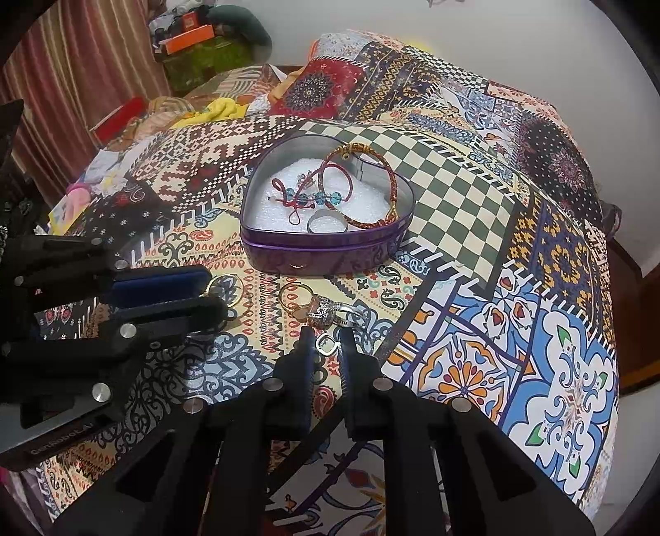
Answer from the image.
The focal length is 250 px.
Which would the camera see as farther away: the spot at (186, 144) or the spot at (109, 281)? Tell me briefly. The spot at (186, 144) is farther.
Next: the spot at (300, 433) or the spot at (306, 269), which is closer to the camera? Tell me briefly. The spot at (300, 433) is closer.
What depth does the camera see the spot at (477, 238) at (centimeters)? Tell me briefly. Roughly 15.8 cm.
